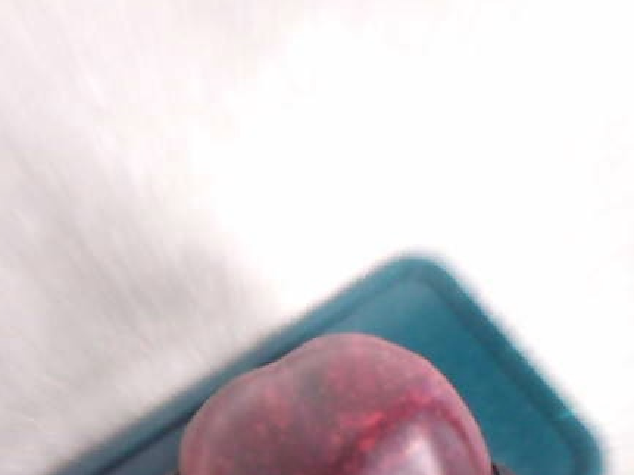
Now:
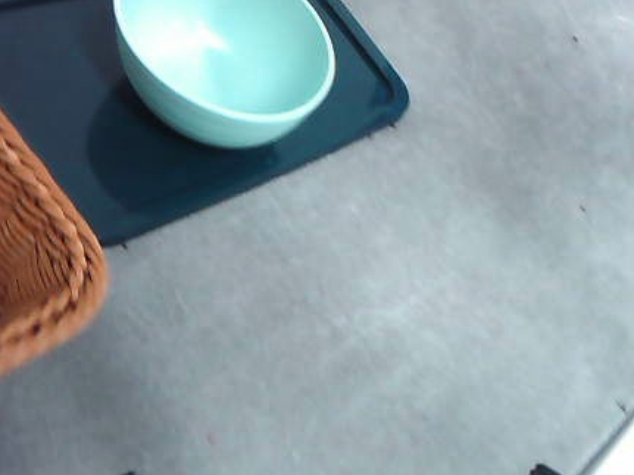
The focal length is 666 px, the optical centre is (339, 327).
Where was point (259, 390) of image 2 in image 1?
out of view
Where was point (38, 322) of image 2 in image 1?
out of view
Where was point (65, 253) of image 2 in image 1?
out of view
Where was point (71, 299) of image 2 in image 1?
out of view
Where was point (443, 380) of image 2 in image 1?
out of view
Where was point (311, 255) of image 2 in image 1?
out of view
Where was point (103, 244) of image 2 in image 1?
out of view
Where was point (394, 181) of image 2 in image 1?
out of view
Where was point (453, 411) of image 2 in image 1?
out of view
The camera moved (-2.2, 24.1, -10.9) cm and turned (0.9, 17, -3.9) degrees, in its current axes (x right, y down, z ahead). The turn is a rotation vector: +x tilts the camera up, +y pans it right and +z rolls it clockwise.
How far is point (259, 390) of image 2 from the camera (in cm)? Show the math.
In image 1: out of view, so can't triangulate
Estimated depth ≈ 34.5 cm
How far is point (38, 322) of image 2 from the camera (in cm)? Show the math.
In image 1: out of view, so can't triangulate
Estimated depth ≈ 25.1 cm
